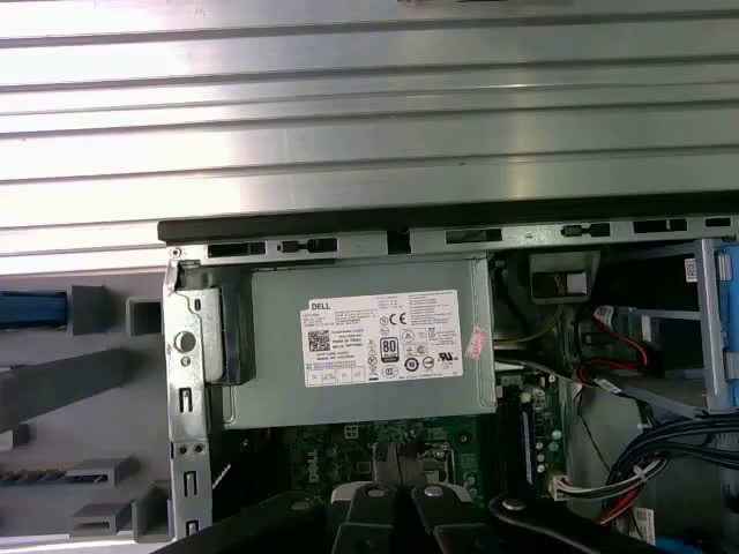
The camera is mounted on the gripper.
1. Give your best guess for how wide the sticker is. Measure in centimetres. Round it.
4 centimetres
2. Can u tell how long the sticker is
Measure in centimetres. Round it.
8 centimetres
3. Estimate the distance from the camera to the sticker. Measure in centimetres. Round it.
22 centimetres
